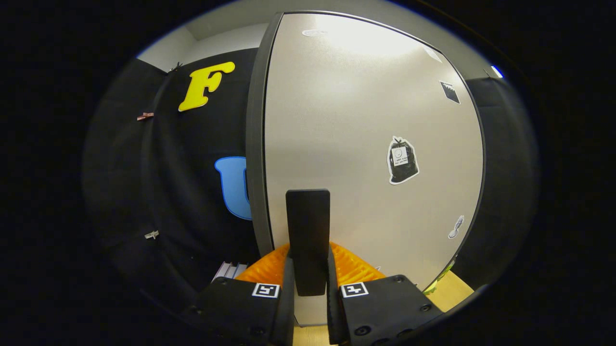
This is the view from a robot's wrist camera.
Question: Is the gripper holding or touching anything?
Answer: The gripper's fingers are at a black vertical bar that looks like a handle on the pale panel.

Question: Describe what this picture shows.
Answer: A wide-angle view from a gripper with orange fingers shows a pale, shiny door-like panel with stickers and a black handle, next to a black curtain with a yellow letter F and a blue letter shape on it.

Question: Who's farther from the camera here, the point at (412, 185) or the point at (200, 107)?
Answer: The point at (200, 107)

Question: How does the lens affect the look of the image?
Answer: Strong fisheye distortion with dark corners

